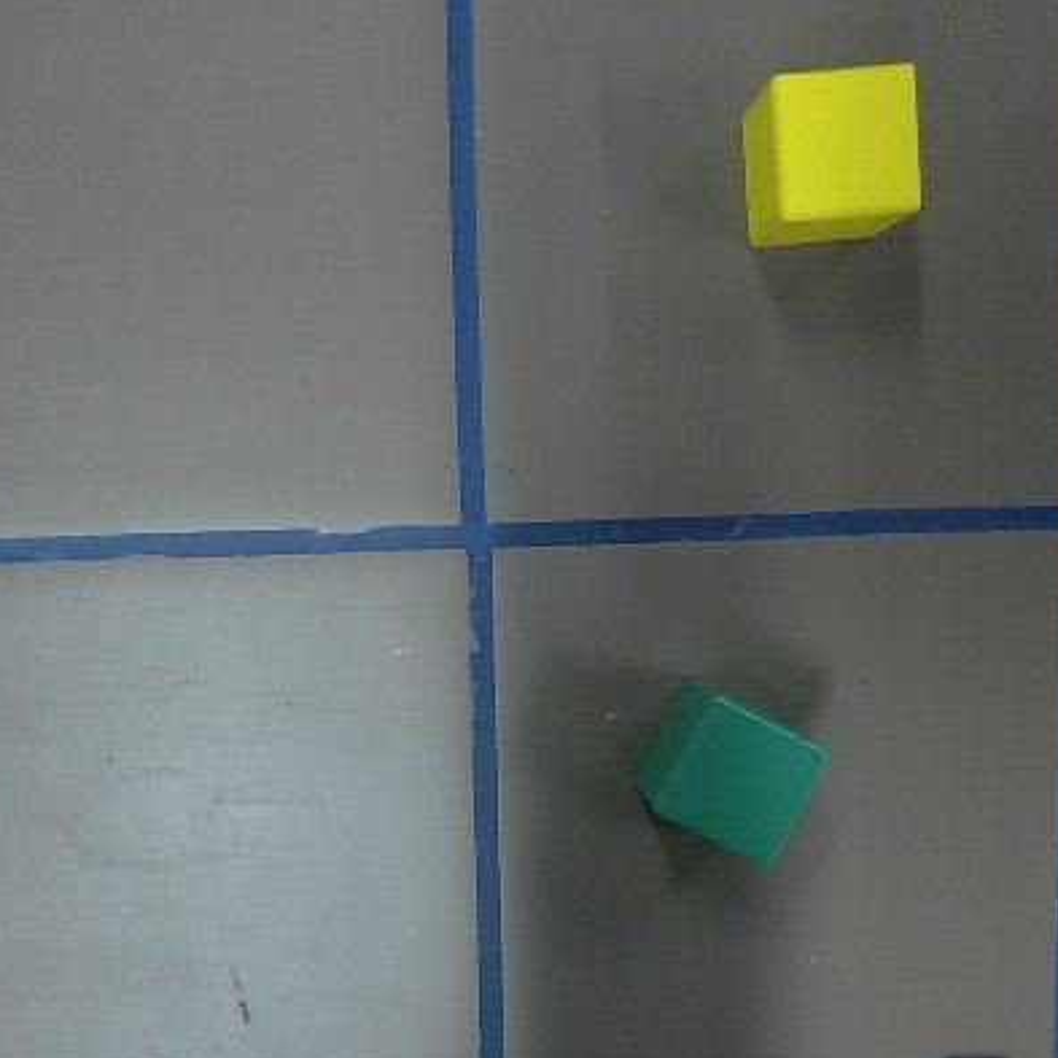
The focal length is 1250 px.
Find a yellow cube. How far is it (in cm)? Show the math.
Position in the image: (830, 135)
Endpoints: (746, 161), (918, 148)
Apparent span = √((918 − 746)² + (161 − 148)²) = 172 px
Real span ≈ 5.9 cm
Distance from the camera = focal length × real span ÷ apparent span = 1250 × 5.9 ÷ 172 = 42.9 cm
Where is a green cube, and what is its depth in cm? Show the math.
Position in the image: (733, 776)
Endpoints: (661, 739), (802, 812)
Apparent span = √((802 − 661)² + (812 − 739)²) = 159 px
Real span ≈ 5.8 cm
Distance from the camera = focal length × real span ÷ apparent span = 1250 × 5.8 ÷ 159 = 45.6 cm
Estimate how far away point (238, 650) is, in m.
0.498
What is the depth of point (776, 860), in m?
0.506
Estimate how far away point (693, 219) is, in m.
0.479
